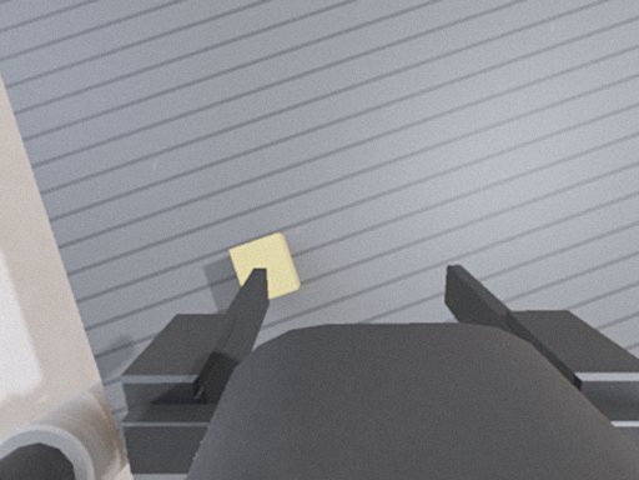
Is it the block at pixel 268,258 or pixel 484,63 that's farther from the camera?
=> pixel 484,63
how far away is pixel 361,309 from the camera in this shot
Answer in cm. Roughly is fine.
=> approximately 32 cm
Please report the distance between the lens and pixel 217,133. Answer in cm. Roughly is fine.
=> approximately 33 cm
Say the depth of pixel 86,306. Answer in cm. Roughly is fine.
=> approximately 32 cm
Distance from camera to pixel 451,33: does it exceed 15 cm?
=> yes
